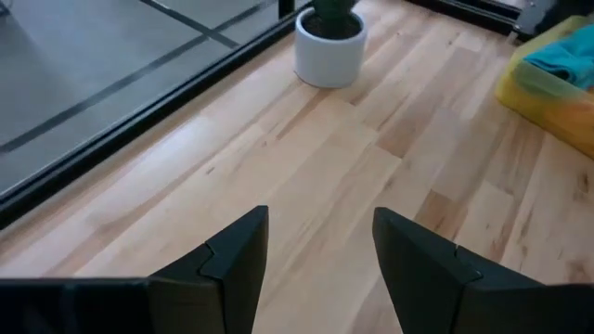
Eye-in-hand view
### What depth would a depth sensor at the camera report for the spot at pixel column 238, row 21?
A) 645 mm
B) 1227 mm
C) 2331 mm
C

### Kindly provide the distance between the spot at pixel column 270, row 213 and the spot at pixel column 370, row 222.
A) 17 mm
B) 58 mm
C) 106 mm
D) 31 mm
C

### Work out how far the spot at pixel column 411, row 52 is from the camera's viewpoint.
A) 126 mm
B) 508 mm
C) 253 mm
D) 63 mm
B

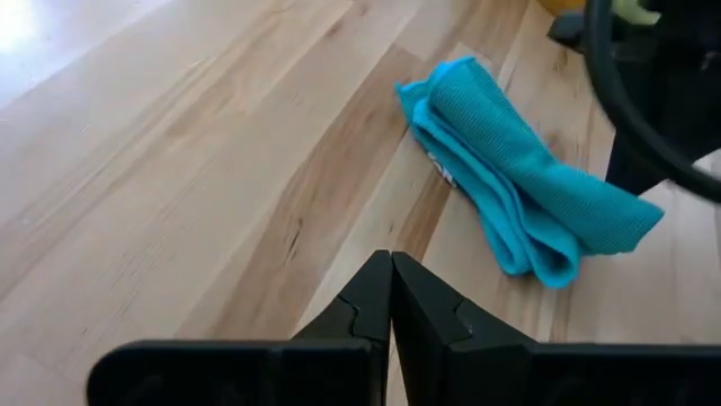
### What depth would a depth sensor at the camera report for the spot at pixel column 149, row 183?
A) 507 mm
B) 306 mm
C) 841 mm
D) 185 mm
D

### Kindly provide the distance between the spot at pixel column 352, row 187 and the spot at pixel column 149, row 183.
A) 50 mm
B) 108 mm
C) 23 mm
B

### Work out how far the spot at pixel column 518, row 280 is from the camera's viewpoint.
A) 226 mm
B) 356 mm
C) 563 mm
A

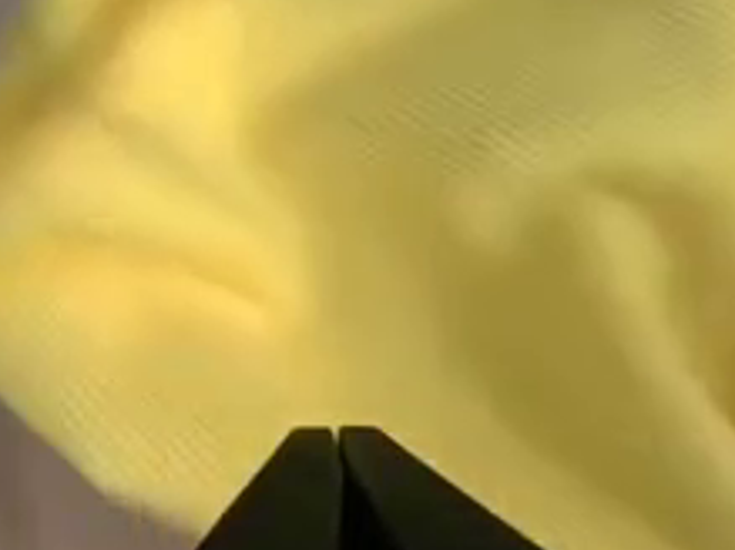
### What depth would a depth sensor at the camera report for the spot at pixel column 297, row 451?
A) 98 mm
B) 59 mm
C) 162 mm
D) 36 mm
A

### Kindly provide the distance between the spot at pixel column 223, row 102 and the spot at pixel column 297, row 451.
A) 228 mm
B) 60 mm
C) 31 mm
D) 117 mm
D

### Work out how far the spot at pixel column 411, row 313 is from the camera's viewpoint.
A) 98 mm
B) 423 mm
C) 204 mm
C

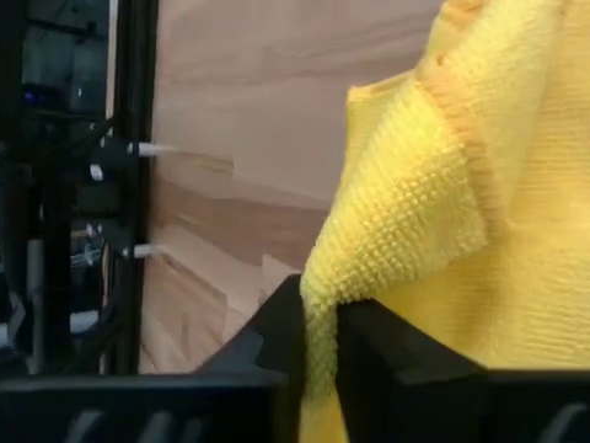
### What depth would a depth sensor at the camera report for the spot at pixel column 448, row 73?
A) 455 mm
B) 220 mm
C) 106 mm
C

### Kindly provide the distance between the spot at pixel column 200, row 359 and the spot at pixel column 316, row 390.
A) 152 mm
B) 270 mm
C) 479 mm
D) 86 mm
B

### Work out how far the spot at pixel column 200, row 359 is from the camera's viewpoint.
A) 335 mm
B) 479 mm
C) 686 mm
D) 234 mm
A

